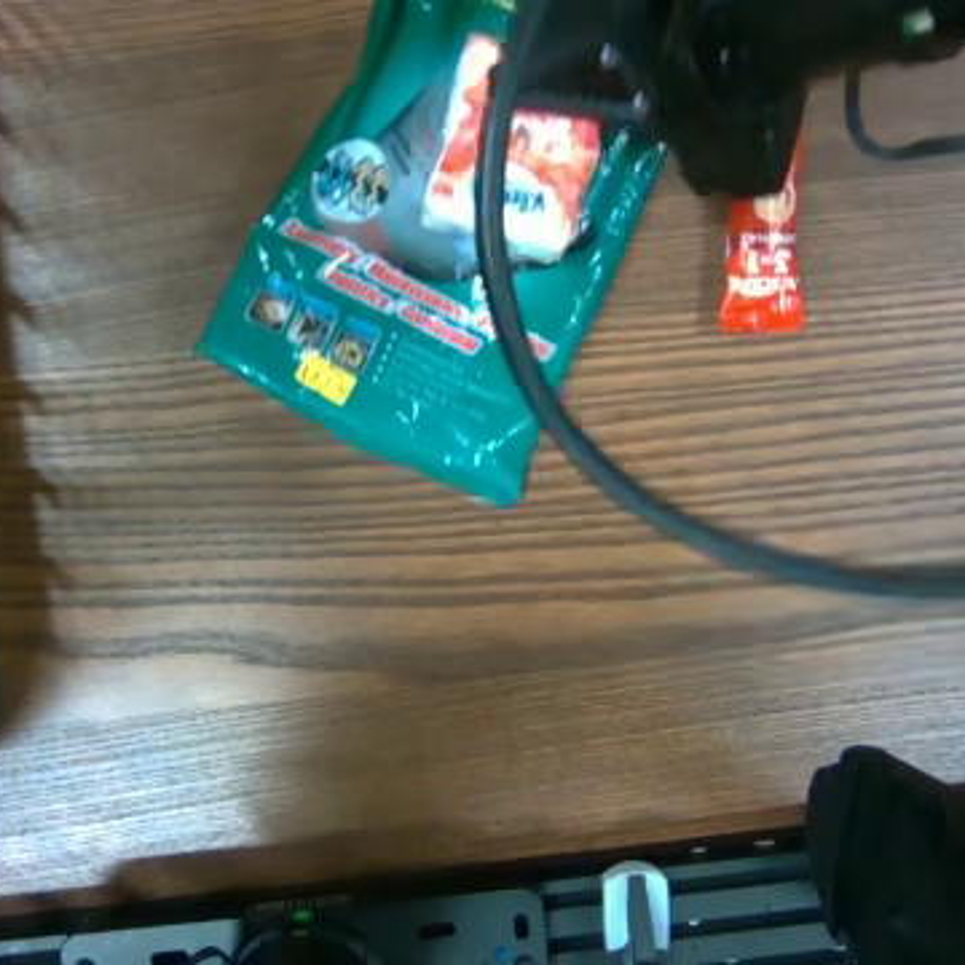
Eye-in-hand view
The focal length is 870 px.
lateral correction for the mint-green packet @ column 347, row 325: Left
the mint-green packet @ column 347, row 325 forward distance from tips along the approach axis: 25.4 cm
